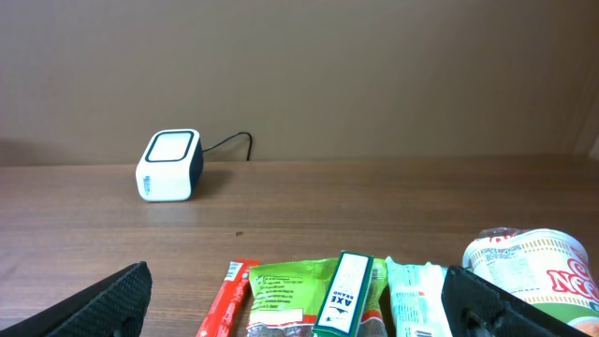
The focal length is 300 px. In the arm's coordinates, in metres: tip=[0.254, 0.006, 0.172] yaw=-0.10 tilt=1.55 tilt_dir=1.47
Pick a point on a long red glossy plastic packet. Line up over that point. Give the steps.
Long red glossy plastic packet: pixel (238, 270)
Going straight down, the gripper lands: below the picture
Error right in the picture: about -0.074 m
Error up in the picture: about 0.189 m
Picture right, in the arm's axes = (cos(yaw), sin(yaw)) = (cos(-0.10), sin(-0.10)) = (0.995, -0.100)
Picture up, in the arm's axes = (-sin(yaw), cos(yaw)) = (0.100, 0.995)
Move = error right * picture right + error up * picture up = -0.074 * (0.995, -0.100) + 0.189 * (0.100, 0.995) = (-0.055, 0.195) m
Goal = tip + move = (0.254, 0.006) + (-0.055, 0.195) = (0.199, 0.201) m
Length of the move = sqrt((-0.055)^2 + 0.195^2) = 0.203 m
Lined up already (within 0.02 m)? 0.203 >= 0.02, so no
